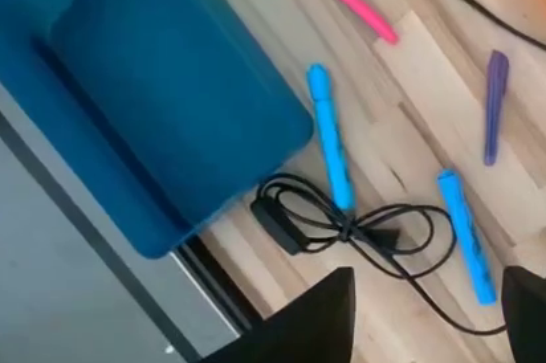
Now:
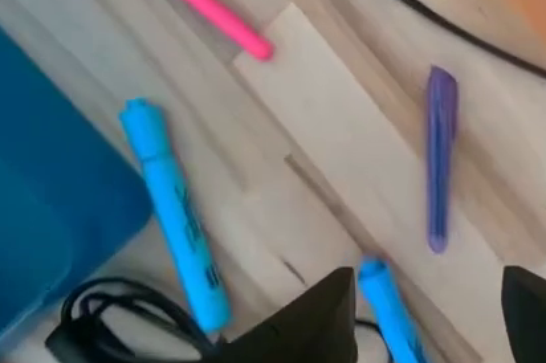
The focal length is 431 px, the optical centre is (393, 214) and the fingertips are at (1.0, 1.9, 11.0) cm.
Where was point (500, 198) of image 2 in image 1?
[531, 134]
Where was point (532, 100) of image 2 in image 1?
out of view
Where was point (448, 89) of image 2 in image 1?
[503, 65]
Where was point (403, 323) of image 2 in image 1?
[464, 212]
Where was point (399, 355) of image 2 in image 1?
[460, 233]
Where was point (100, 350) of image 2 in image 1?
[281, 212]
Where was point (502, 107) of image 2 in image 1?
[536, 77]
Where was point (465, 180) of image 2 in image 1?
[509, 122]
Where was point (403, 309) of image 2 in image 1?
[464, 202]
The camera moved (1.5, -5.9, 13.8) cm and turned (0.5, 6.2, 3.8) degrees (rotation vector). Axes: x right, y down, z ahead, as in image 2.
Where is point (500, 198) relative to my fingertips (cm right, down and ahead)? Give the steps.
In image 1: (531, 134)
Lens distortion: small
Corrected for the turn = (531, 134) rotated by (-0.5, -6.2, -3.8) degrees = (476, 133)
Disparity in y = 133 − 198 = -65 px
Pixels from centre = 133 − 214 = -81 px
Depth = (focal length × move down − pixels from centre × move ahead) / disparity = (431 × (-5.9) − (-81) × 13.8) / (-65) = (-2542.9 − (-1117.8)) / (-65) = -1425.1 / (-65) = 21.9 cm
Right of the camera = (x − centre x) × depth / focal length = (500 − 393) × 21.9 / 431 = 5.4 cm
Down from the camera = (y − centre y) × depth / focal length = (198 − 214) × 21.9 / 431 = -0.8 cm
Offset = (right, down, depth) − fingertips = (5.4, -0.8, 21.9) − (1.0, 1.9, 11.0) = (4.4, -2.7, 10.9) cm
Between the fingers? no
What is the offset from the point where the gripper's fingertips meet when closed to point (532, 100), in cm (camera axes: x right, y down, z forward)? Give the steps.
In image 1: out of view, so can't triangulate
Depth by eye ≈ 20.0 cm
Right of the camera = (x − centre x) × depth / focal length = (532 − 393) × 20.0 / 431 = 6.5 cm
Down from the camera = (y − centre y) × depth / focal length = (100 − 214) × 20.0 / 431 = -5.3 cm
Offset = (right, down, depth) − fingertips = (6.5, -5.3, 20.0) − (1.0, 1.9, 11.0) = (5.5, -7.2, 9.0) cm
Between the fingers? no
